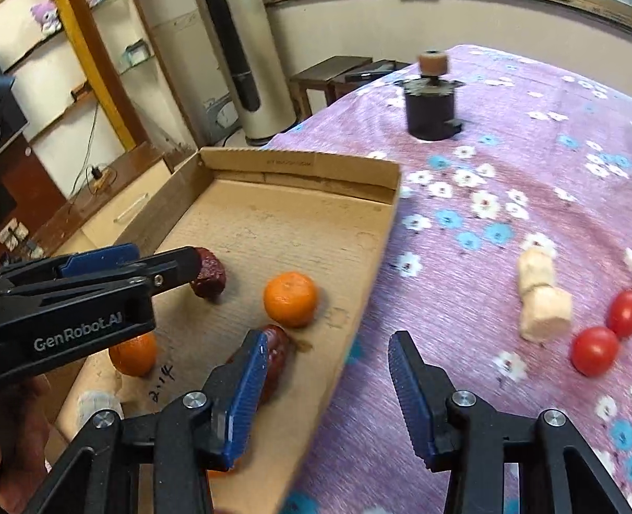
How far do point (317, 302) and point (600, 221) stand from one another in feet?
0.736

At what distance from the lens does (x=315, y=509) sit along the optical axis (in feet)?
0.422

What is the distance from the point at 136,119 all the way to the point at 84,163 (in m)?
0.430

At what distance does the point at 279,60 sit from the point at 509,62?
1605 mm

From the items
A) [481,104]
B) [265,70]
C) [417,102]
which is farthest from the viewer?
[265,70]

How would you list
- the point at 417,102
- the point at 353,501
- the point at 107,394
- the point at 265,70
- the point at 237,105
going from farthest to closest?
1. the point at 237,105
2. the point at 265,70
3. the point at 417,102
4. the point at 107,394
5. the point at 353,501

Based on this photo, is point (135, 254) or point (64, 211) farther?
point (64, 211)

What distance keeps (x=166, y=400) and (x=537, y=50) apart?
4.512ft

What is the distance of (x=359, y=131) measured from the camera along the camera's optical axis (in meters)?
0.326

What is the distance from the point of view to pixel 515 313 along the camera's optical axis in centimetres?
17.2

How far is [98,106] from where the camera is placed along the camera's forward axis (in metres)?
1.416

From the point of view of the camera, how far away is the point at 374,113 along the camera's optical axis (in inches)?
14.04

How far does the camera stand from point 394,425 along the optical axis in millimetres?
151

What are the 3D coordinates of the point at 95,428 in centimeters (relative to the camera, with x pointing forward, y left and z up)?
(5.9, 5.7, -4.4)

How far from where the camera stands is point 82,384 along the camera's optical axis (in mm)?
192

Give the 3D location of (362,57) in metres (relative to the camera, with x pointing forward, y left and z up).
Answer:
(1.385, -0.229, 1.001)

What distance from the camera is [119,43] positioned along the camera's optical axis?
1.278 m

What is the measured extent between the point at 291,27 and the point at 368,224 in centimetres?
188.3

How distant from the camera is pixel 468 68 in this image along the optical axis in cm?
42.8

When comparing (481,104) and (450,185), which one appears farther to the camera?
(481,104)

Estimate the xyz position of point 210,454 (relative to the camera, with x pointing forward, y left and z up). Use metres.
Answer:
(0.063, 0.025, -0.047)

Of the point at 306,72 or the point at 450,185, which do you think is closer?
the point at 450,185

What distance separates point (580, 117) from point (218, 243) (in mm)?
468
